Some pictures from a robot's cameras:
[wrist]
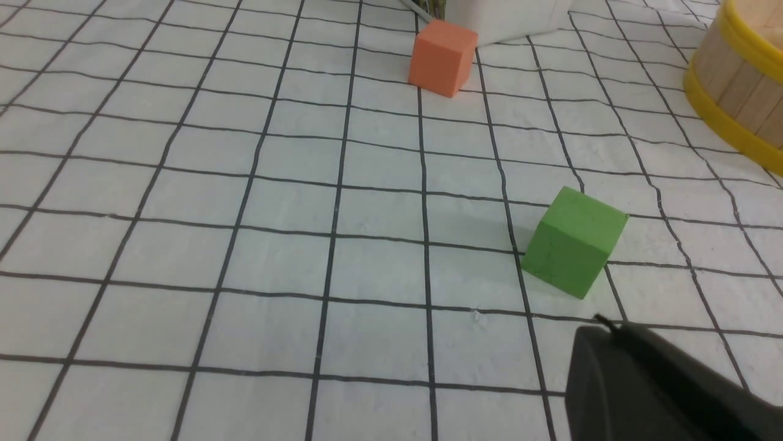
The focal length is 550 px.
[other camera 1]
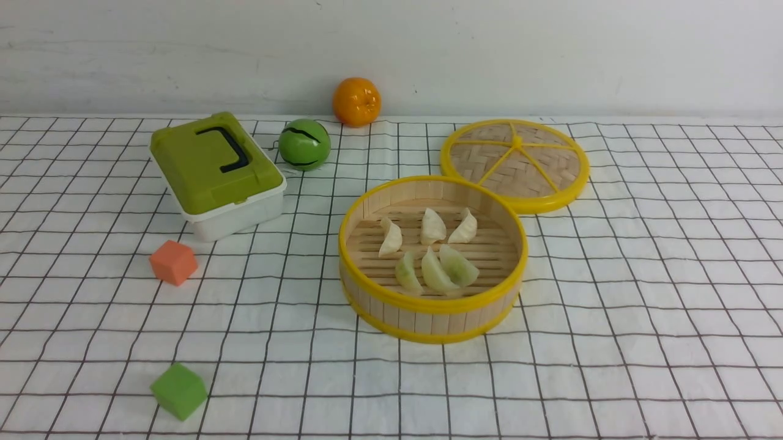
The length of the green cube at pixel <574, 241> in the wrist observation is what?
~5.0 centimeters
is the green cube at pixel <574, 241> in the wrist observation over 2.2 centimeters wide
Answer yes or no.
yes
